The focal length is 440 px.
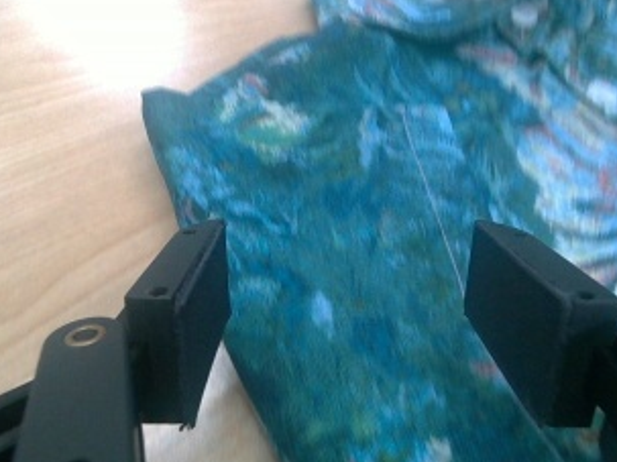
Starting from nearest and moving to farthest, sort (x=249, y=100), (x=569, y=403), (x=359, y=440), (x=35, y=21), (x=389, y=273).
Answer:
(x=569, y=403), (x=359, y=440), (x=389, y=273), (x=249, y=100), (x=35, y=21)

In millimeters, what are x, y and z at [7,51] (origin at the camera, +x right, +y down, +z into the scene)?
(-133, -79, 194)

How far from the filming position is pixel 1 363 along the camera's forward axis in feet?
0.41

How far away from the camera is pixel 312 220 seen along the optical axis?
0.15 m

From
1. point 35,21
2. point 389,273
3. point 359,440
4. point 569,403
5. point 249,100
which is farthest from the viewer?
point 35,21

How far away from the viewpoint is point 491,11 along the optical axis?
206 millimetres

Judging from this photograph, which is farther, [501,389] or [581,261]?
[581,261]

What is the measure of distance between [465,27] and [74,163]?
174 mm

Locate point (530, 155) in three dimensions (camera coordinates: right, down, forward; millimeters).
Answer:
(85, -29, 169)

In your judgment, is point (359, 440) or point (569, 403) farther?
point (359, 440)

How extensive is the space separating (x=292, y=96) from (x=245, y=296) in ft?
0.27

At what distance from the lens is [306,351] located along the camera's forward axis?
0.13 metres

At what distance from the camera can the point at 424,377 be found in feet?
0.42

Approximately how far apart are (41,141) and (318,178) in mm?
107

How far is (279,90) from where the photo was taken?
0.567ft

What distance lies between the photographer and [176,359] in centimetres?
6.9

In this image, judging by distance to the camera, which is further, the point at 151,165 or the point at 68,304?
the point at 151,165

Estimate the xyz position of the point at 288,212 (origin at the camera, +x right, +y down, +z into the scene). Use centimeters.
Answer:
(-0.7, -0.6, 15.2)

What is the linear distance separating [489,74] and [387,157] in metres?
0.07

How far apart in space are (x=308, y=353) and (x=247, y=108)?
94 mm

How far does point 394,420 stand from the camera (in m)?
0.12

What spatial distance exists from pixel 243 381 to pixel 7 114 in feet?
0.47

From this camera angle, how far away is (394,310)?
13.7cm
